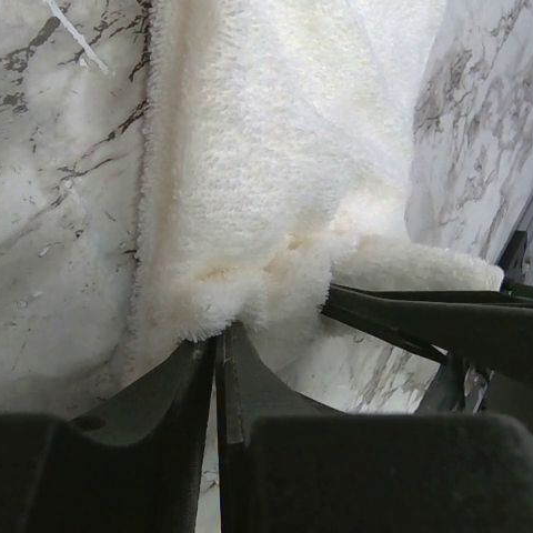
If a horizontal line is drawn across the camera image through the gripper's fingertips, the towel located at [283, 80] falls above it.
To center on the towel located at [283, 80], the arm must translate right.
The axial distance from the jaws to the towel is 2.2 in.
